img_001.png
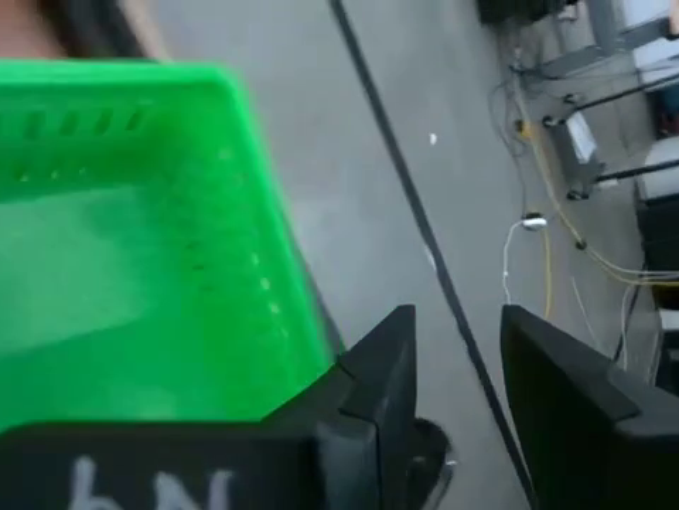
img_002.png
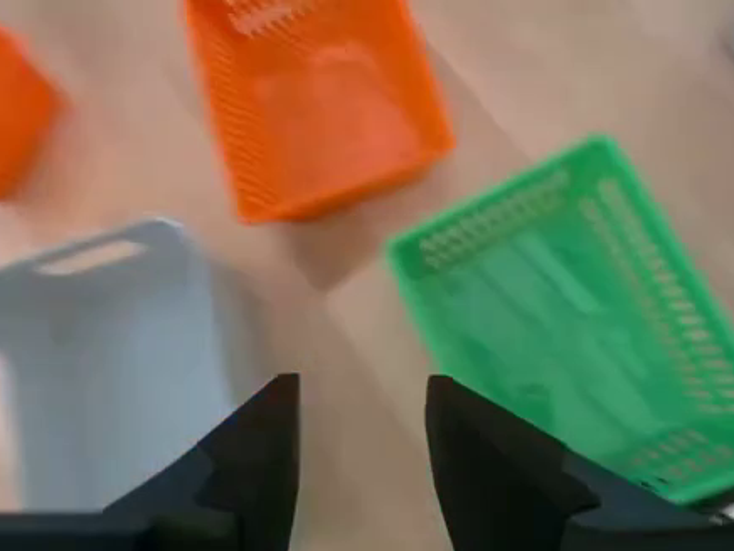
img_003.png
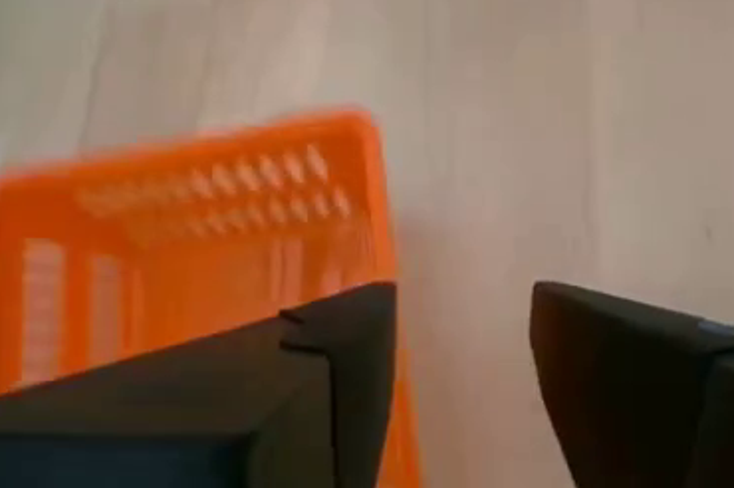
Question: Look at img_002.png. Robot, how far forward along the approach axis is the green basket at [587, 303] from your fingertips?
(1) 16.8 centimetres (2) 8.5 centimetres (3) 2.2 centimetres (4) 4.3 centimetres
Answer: (1)

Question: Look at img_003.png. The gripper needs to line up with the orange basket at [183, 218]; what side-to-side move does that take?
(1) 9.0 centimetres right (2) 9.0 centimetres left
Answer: (2)

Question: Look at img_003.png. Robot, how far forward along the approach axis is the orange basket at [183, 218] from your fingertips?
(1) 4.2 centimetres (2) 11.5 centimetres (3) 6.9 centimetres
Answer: (2)

